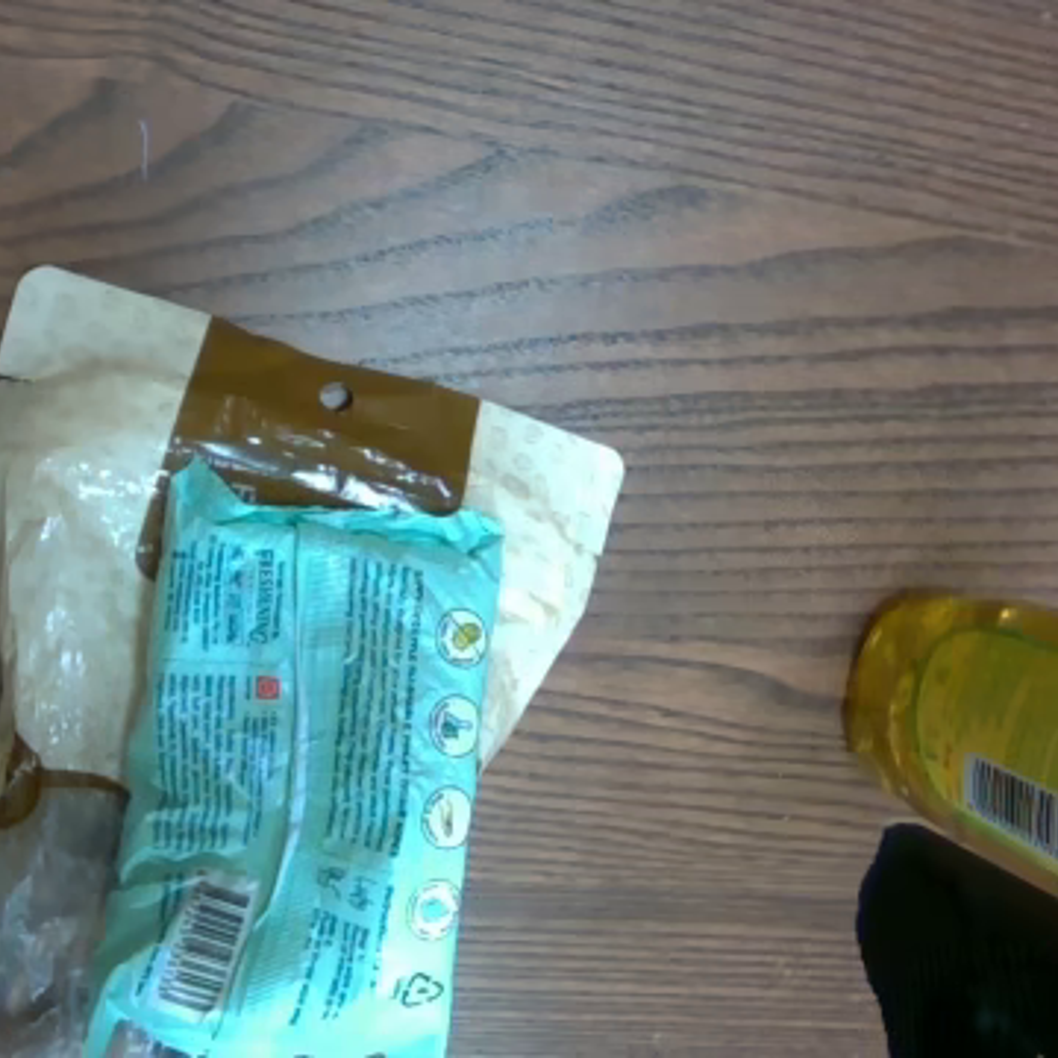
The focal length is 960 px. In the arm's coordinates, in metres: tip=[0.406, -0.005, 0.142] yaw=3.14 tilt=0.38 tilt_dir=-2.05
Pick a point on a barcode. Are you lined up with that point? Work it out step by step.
Barcode: at (1030, 812)
Going straight down, the gripper lands at: (295, 631)
Offset right in the image ≈ 0.171 m
Offset up in the image ≈ -0.048 m
Image right, in the arm's axes = (cos(yaw), sin(yaw)) = (cos(3.14), sin(3.14)) = (-1.000, 0.002)
Image up, in the arm's axes = (-sin(yaw), cos(yaw)) = (-0.002, -1.000)
Move = offset right * image right + offset up * image up = 0.171 * (-1.000, 0.002) + (-0.048) * (-0.002, -1.000) = (-0.171, 0.048) m
Target = tip + move = (0.406, -0.005) + (-0.171, 0.048) = (0.235, 0.043) m
Length of the move = sqrt((-0.171)^2 + 0.048^2) = 0.178 m
Lined up (within 0.02 m)? 0.178 >= 0.02, so no
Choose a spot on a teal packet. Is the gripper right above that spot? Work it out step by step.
Teal packet: at (280, 938)
Going straight down, the gripper lands at: (295, 631)
Offset right in the image ≈ -0.004 m
Offset up in the image ≈ -0.064 m
Image right, in the arm's axes = (cos(yaw), sin(yaw)) = (cos(3.14), sin(3.14)) = (-1.000, 0.002)
Image up, in the arm's axes = (-sin(yaw), cos(yaw)) = (-0.002, -1.000)
Move = offset right * image right + offset up * image up = -0.004 * (-1.000, 0.002) + (-0.064) * (-0.002, -1.000) = (0.004, 0.064) m
Target = tip + move = (0.406, -0.005) + (0.004, 0.064) = (0.410, 0.059) m
Length of the move = sqrt(0.004^2 + 0.064^2) = 0.064 m
Lined up (within 0.02 m)? 0.064 >= 0.02, so no
